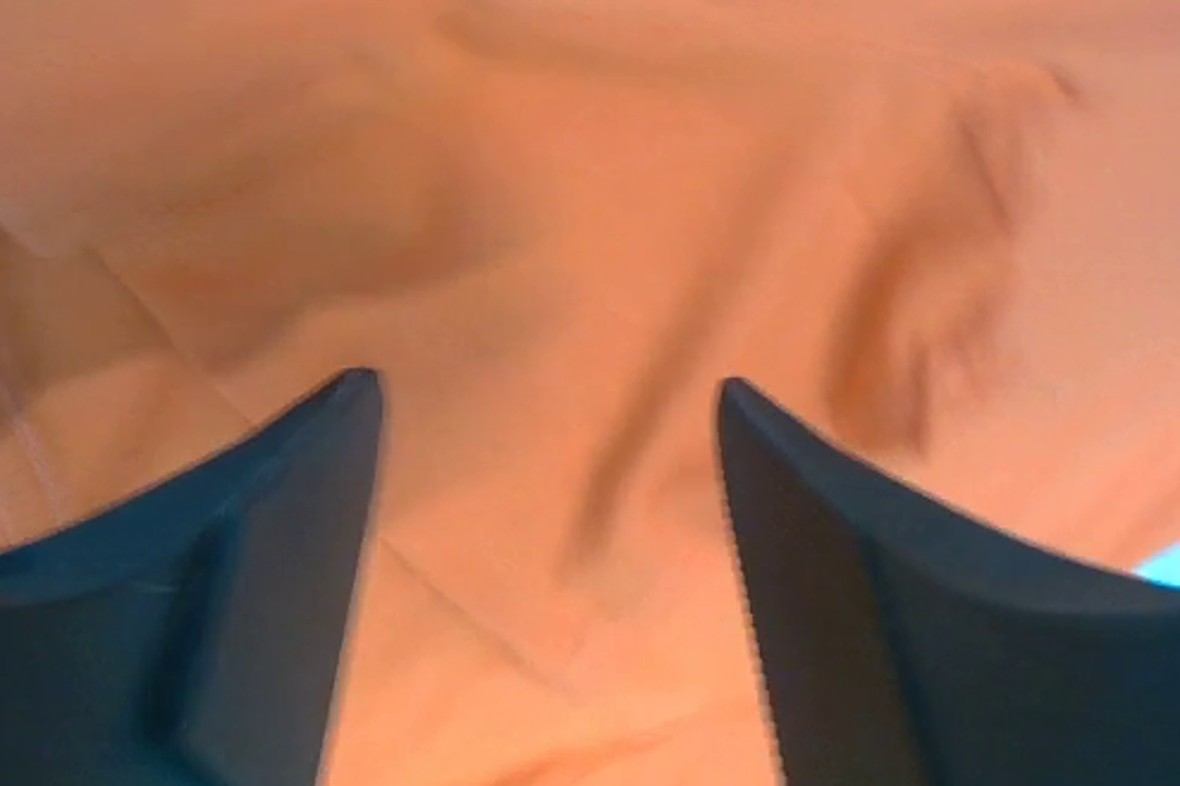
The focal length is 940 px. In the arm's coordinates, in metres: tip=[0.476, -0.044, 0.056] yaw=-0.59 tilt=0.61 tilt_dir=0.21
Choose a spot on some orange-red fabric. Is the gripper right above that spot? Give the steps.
Orange-red fabric: pixel (560, 65)
Spot straight below the gripper: (456, 293)
Gap right in the picture ≈ 0.021 m
Gap up in the picture ≈ 0.043 m
Picture right, in the arm's axes = (cos(yaw), sin(yaw)) = (cos(-0.59), sin(-0.59)) = (0.831, -0.556)
Picture up, in the arm's axes = (-sin(yaw), cos(yaw)) = (0.556, 0.831)
Move = gap right × picture right + gap up × picture up = 0.021 × (0.831, -0.556) + 0.043 × (0.556, 0.831) = (0.041, 0.024) m
New position = tip + move = (0.476, -0.044) + (0.041, 0.024) = (0.517, -0.020) m
Length of the move = √(0.041² + 0.024²) = 0.048 m
Lined up (within 0.02 m)? 0.048 ≥ 0.02, so no
